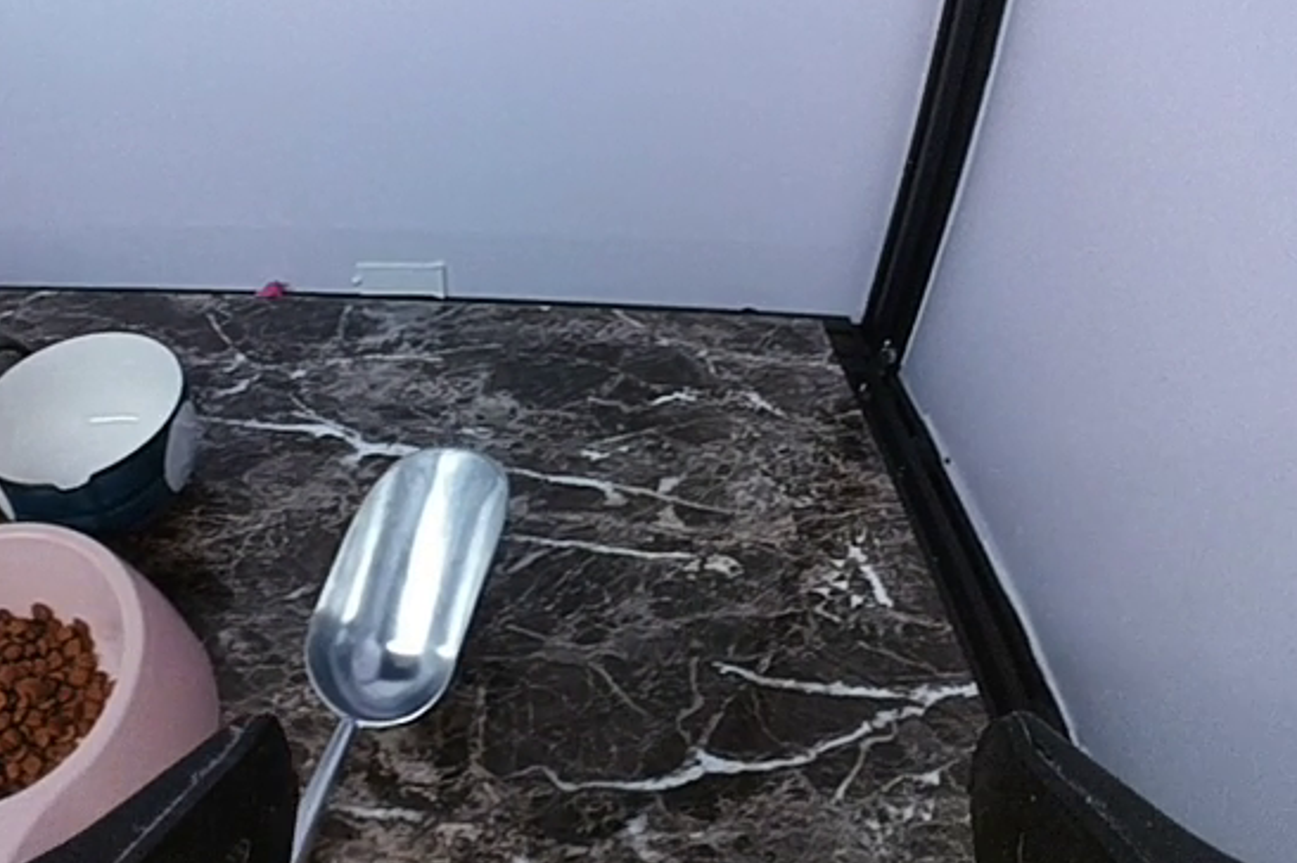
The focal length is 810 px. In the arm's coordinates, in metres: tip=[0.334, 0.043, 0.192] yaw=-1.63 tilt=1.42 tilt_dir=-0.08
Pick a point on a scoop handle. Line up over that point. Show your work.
Scoop handle: pixel (328, 771)
Where the gripper would land: below the picture
Offset right in the picture: about -0.085 m
Offset up in the picture: about 0.069 m
Picture right, in the arm's axes = (cos(yaw), sin(yaw)) = (cos(-1.63), sin(-1.63)) = (-0.059, -0.998)
Picture up, in the arm's axes = (-sin(yaw), cos(yaw)) = (0.998, -0.059)
Move = offset right * picture right + offset up * picture up = -0.085 * (-0.059, -0.998) + 0.069 * (0.998, -0.059) = (0.074, 0.081) m
Target = tip + move = (0.334, 0.043) + (0.074, 0.081) = (0.408, 0.124) m
Length of the move = sqrt(0.074^2 + 0.081^2) = 0.110 m
Lined up before moving (within 0.02 m)? 0.110 >= 0.02, so no
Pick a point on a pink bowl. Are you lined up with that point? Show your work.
Pink bowl: pixel (160, 714)
Where the gripper would land: below the picture
Offset right in the picture: about -0.147 m
Offset up in the picture: about 0.072 m
Picture right, in the arm's axes = (cos(yaw), sin(yaw)) = (cos(-1.63), sin(-1.63)) = (-0.059, -0.998)
Picture up, in the arm's axes = (-sin(yaw), cos(yaw)) = (0.998, -0.059)
Move = offset right * picture right + offset up * picture up = -0.147 * (-0.059, -0.998) + 0.072 * (0.998, -0.059) = (0.081, 0.142) m
Target = tip + move = (0.334, 0.043) + (0.081, 0.142) = (0.415, 0.185) m
Length of the move = sqrt(0.081^2 + 0.142^2) = 0.163 m
Lined up (within 0.02 m)? 0.163 >= 0.02, so no
